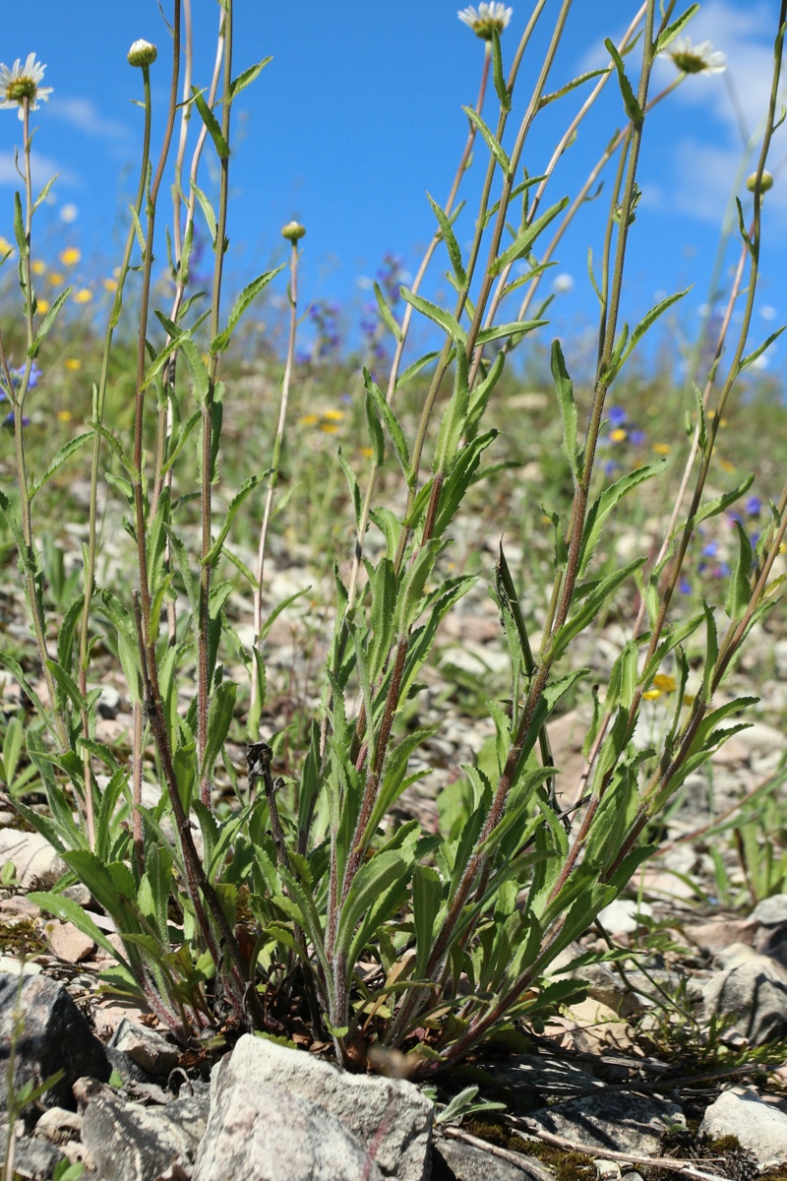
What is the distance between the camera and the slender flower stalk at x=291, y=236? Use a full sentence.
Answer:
The camera depth at the slender flower stalk at x=291, y=236 is 59 centimeters.
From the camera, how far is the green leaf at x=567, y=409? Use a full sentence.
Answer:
The distance between the lens and the green leaf at x=567, y=409 is 48 centimeters.
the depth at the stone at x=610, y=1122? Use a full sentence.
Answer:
The stone at x=610, y=1122 is at a depth of 53 centimeters.
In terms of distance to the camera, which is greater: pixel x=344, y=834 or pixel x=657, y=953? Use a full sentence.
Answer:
In terms of distance to the camera, between pixel x=344, y=834 and pixel x=657, y=953 the larger belongs to pixel x=657, y=953.
